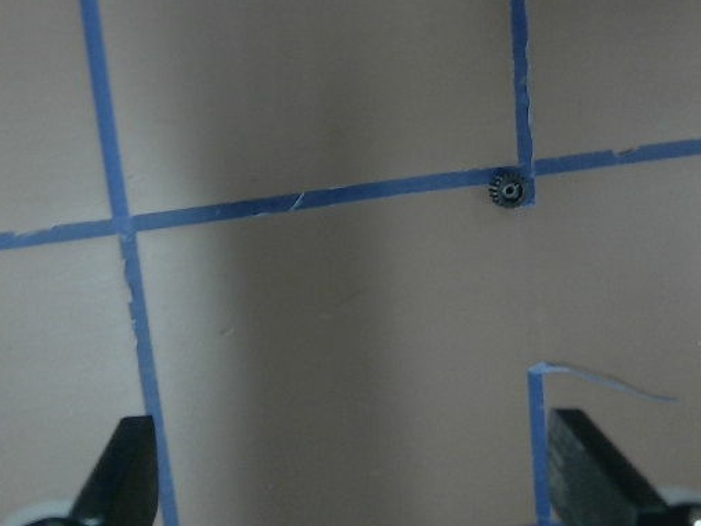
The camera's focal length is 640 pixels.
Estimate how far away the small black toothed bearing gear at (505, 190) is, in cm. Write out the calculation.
True size: about 2.3 cm
Opposite edges: (490, 190), (528, 190)
Size in pixels = 528 - 490 = 38 px
Depth = focal length * true size / size in pixels = 640 * 2.3 / 38 = 38.7 cm
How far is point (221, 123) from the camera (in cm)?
37.2
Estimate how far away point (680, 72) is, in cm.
38.4
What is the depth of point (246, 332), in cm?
39.3
